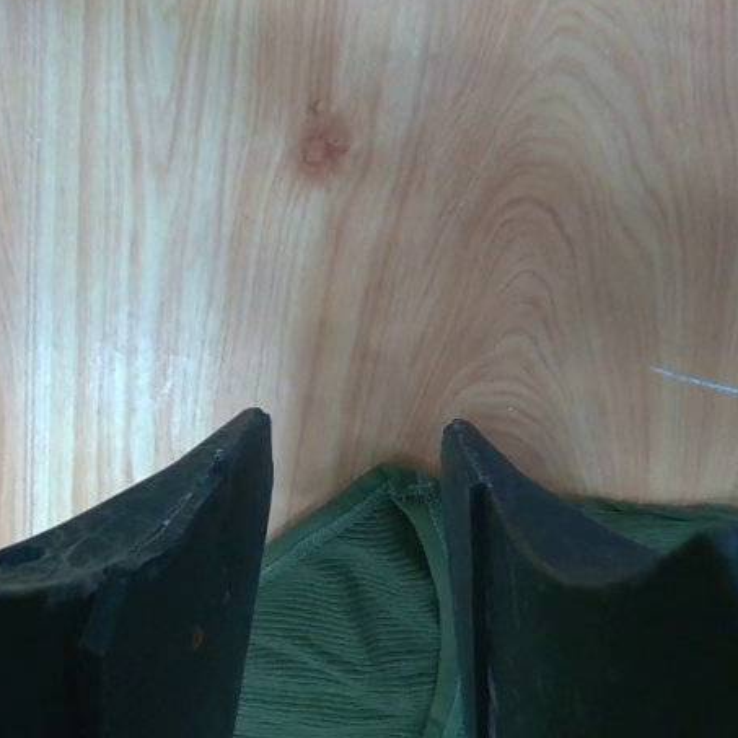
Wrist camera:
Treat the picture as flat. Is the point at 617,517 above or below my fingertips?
The point at 617,517 appears below the fingertips in the picture.

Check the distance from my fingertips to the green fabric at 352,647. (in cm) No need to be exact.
I'd put it at 7 cm.

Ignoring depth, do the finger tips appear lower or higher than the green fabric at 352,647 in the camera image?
In the camera image, the finger tips appear higher than the green fabric at 352,647.

